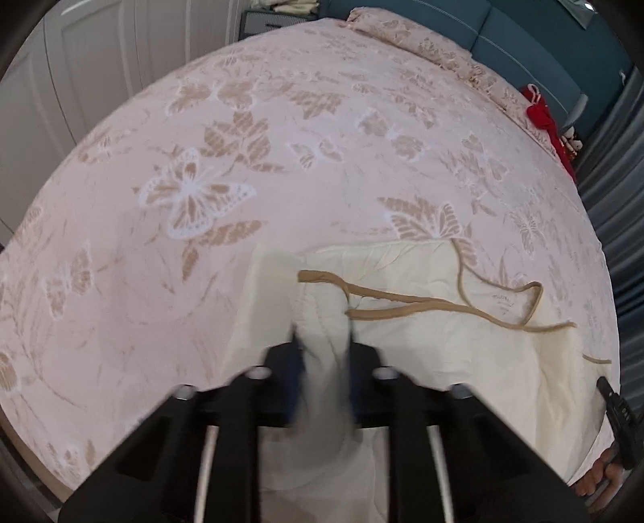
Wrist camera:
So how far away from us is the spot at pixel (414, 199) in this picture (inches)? 11.4 in
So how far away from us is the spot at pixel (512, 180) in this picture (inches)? 16.9 in
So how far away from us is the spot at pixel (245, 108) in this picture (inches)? 11.3 in
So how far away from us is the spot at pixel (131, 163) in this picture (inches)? 8.0 in
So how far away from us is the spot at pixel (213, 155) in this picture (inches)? 9.3 in
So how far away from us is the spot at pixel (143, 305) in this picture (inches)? 6.1 in
